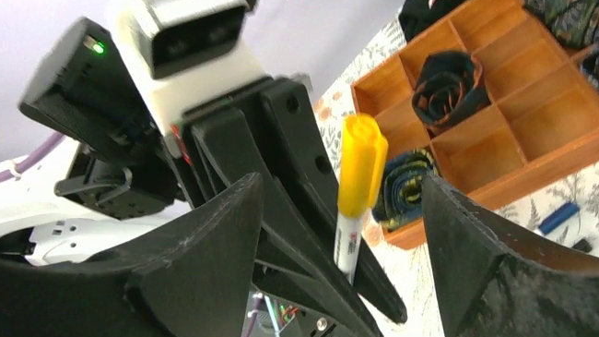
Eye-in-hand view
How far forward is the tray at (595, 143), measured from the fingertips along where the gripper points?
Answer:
About 14.2 cm, forward only.
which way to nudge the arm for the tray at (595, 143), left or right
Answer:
The answer is right.
